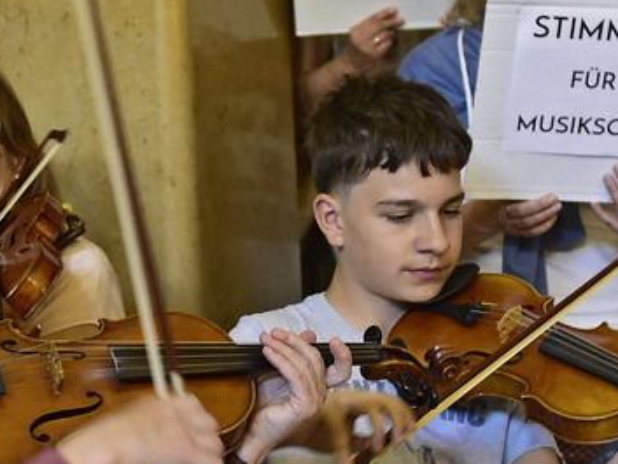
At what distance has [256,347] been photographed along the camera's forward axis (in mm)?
2095

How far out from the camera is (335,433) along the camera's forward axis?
2.08 metres

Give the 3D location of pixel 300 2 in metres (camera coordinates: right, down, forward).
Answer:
(-0.02, -0.46, 3.35)

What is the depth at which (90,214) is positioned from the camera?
313 centimetres

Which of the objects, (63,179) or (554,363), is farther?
(63,179)

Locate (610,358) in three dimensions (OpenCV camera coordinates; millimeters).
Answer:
(406, 170, 2285)

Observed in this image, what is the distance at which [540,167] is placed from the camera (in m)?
2.76

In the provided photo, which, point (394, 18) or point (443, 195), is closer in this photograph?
point (443, 195)

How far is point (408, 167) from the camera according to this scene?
237 centimetres

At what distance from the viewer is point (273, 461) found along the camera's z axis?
7.72ft

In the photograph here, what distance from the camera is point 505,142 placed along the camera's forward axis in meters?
2.76

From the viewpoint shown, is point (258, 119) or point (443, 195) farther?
point (258, 119)

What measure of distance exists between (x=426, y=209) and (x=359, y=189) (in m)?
0.10

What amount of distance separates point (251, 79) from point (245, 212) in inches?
10.4

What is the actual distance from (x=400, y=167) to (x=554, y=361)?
1.13ft

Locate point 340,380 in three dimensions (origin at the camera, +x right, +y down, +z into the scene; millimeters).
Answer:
(40, 189, 2167)

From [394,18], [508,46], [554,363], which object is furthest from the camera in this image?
[394,18]

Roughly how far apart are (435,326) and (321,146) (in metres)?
0.33

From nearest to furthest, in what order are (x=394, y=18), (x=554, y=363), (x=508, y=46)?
(x=554, y=363)
(x=508, y=46)
(x=394, y=18)

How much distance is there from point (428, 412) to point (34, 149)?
2.76ft

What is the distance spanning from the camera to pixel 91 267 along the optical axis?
8.58 feet

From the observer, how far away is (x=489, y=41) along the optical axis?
2734mm

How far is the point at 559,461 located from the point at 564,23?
760 millimetres
